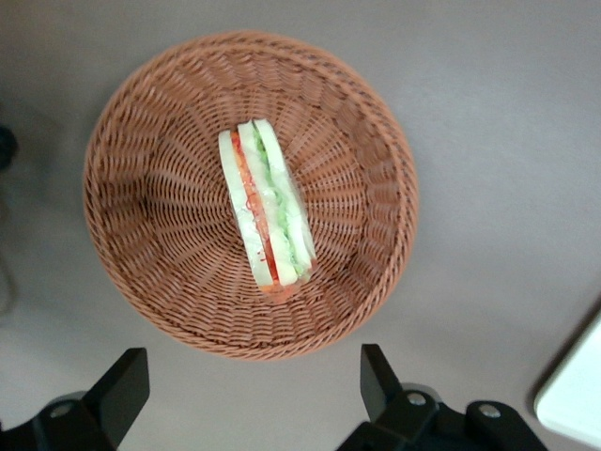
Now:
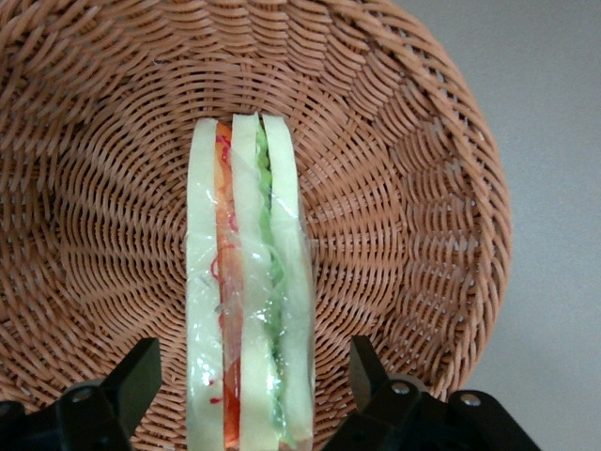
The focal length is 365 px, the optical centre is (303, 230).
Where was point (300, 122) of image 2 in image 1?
[277, 118]
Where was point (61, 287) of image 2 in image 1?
[162, 256]
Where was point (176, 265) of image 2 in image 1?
[226, 223]
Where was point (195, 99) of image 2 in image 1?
[214, 121]
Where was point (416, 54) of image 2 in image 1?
[326, 66]
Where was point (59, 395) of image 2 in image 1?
[179, 316]
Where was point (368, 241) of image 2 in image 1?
[337, 180]
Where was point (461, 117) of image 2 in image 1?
[361, 93]
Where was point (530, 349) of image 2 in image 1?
[467, 226]
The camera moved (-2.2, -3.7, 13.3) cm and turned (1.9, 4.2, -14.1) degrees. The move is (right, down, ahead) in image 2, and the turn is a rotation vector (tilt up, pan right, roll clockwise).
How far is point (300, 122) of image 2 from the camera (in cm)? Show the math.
Match in image 1: (277, 118)
Lens distortion: small
With the camera's turn undone = (277, 118) rotated by (-1.9, -4.2, 14.1) degrees = (277, 124)
Disparity in x = 277 − 300 = -23 px
Pixels from centre = 277 − 303 = -26 px
Depth = (focal length × move right − pixels from centre × move ahead) / disparity = (365 × (-2.2) − (-26) × 13.3) / (-23) = (-803 − (-345.8)) / (-23) = -457.2 / (-23) = 19.9 cm
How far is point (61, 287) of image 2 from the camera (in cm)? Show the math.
Match in image 1: (162, 256)
Lens distortion: small
With the camera's turn undone = (162, 256) rotated by (-1.9, -4.2, 14.1) degrees = (127, 229)
Disparity in x = 127 − 61 = 66 px
Pixels from centre = 127 − 303 = -176 px
Depth = (focal length × move right − pixels from centre × move ahead) / disparity = (365 × (-2.2) − (-176) × 13.3) / 66 = (-803 − (-2340.8)) / 66 = 1537.8 / 66 = 23.3 cm
